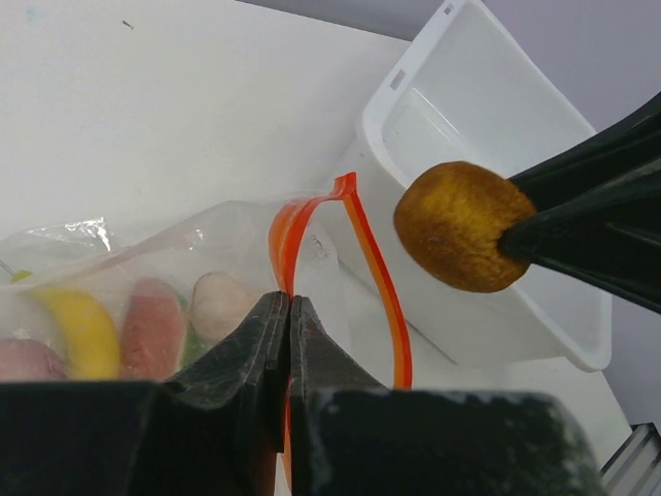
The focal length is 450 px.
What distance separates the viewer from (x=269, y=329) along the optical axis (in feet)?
0.36

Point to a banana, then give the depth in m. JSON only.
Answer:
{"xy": [83, 330], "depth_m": 0.256}

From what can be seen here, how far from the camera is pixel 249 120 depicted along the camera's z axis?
480mm

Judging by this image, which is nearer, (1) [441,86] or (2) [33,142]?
(2) [33,142]

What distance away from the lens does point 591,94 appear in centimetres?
68.6

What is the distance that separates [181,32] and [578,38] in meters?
0.57

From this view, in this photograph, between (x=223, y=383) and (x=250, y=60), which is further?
(x=250, y=60)

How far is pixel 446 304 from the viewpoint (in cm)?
42.3

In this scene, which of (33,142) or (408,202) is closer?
(408,202)

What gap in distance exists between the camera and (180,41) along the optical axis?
46.7 cm

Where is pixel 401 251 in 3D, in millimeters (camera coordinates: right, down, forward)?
(62, 3, 400)

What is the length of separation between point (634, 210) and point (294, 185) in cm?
34.5

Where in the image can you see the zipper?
(380, 289)

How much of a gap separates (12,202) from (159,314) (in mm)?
144

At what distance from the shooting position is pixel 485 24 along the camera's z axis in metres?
0.61

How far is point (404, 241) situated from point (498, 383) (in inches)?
16.23

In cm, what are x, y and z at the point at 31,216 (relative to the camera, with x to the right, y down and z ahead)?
(-21.9, -2.3, 31.4)

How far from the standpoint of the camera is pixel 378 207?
38.1 centimetres

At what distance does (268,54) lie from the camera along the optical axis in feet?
1.78
